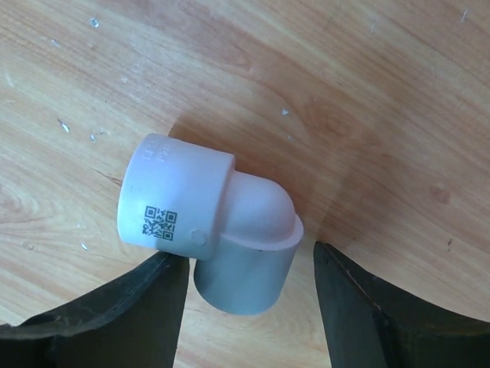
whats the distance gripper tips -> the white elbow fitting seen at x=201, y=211 That's about 45 mm.
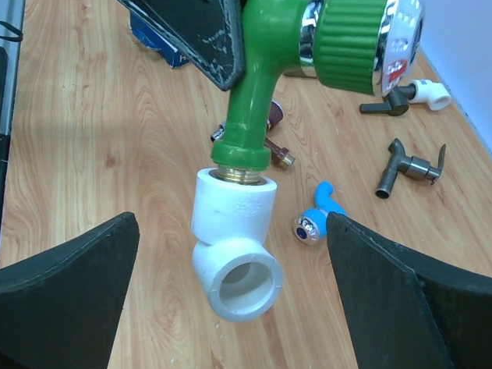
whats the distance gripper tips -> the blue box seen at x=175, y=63 That's about 418 mm.
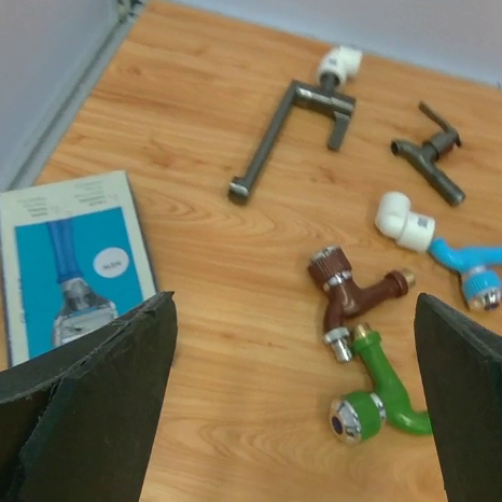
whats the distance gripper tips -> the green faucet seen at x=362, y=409 That's about 242 mm.
